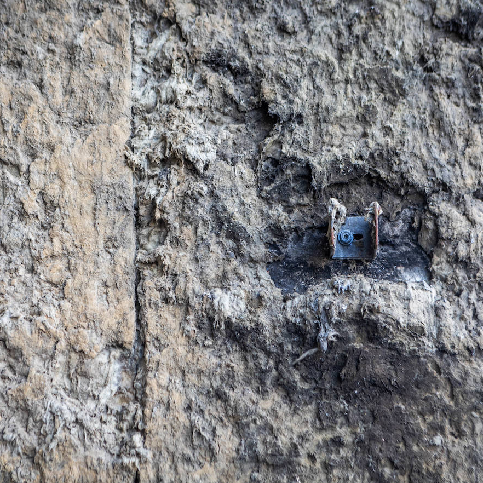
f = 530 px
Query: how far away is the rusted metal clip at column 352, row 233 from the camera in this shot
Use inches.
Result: 26.5 in.
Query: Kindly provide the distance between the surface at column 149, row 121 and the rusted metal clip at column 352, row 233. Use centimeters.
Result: 31.5 cm.
